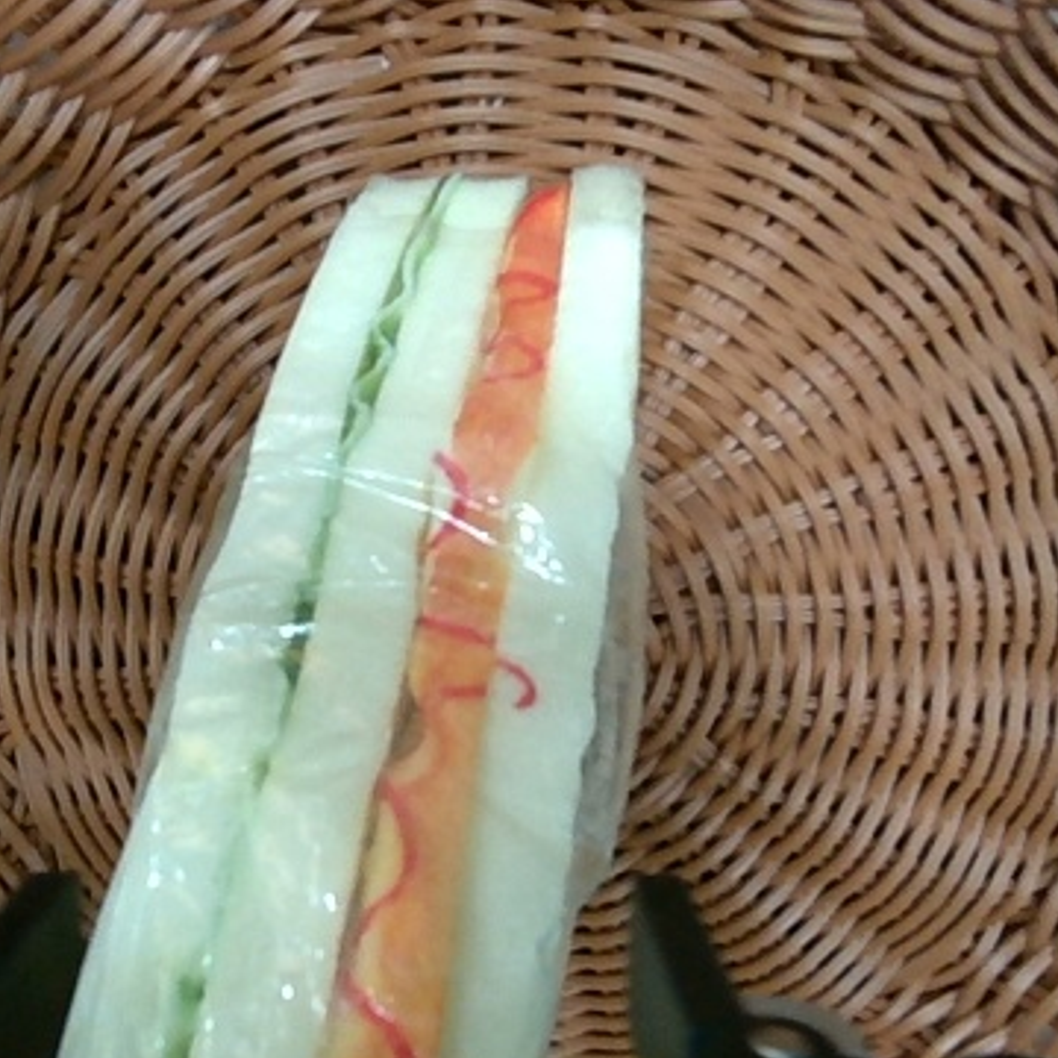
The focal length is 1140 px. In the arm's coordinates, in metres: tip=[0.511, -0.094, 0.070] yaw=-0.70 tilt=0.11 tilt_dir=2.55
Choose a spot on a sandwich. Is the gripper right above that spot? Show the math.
Sandwich: at (415, 680)
Spot straight below the gripper: (364, 912)
Gap right in the picture ≈ 0.012 m
Gap up in the picture ≈ 0.043 m
Picture right, in the arm's axes = (cos(yaw), sin(yaw)) = (cos(-0.70), sin(-0.70)) = (0.765, -0.644)
Picture up, in the arm's axes = (-sin(yaw), cos(yaw)) = (0.644, 0.765)
Move = gap right * picture right + gap up * picture up = 0.012 * (0.765, -0.644) + 0.043 * (0.644, 0.765) = (0.037, 0.025) m
Goal = tip + move = (0.511, -0.094) + (0.037, 0.025) = (0.548, -0.069) m
Length of the move = sqrt(0.037^2 + 0.025^2) = 0.045 m
Lined up (within 0.02 m)? 0.045 >= 0.02, so no
